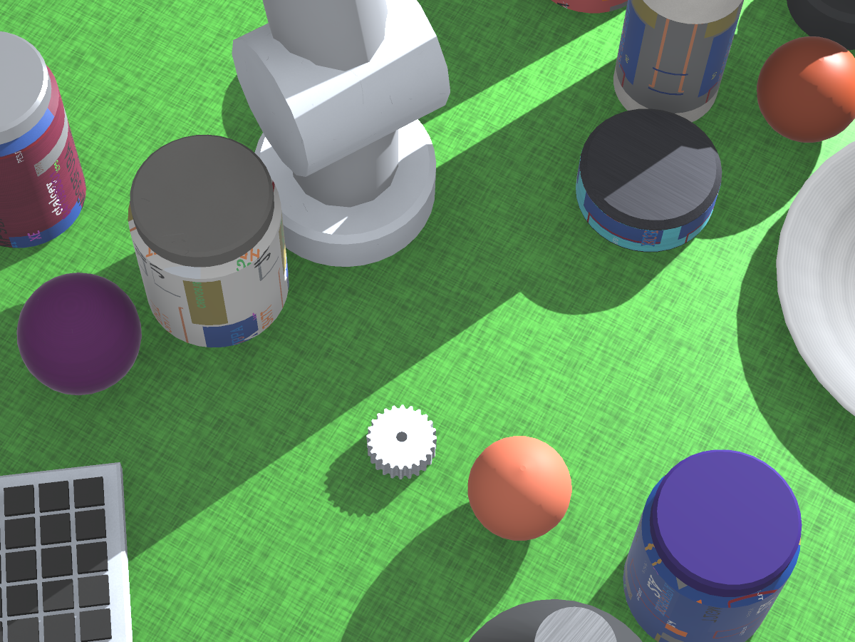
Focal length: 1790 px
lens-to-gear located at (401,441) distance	1016 millimeters
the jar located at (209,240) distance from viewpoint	949 millimeters
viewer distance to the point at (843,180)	1083 millimeters
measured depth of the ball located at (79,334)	971 millimeters
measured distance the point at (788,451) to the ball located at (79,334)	403 millimeters
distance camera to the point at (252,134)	1109 millimeters
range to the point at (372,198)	1046 millimeters
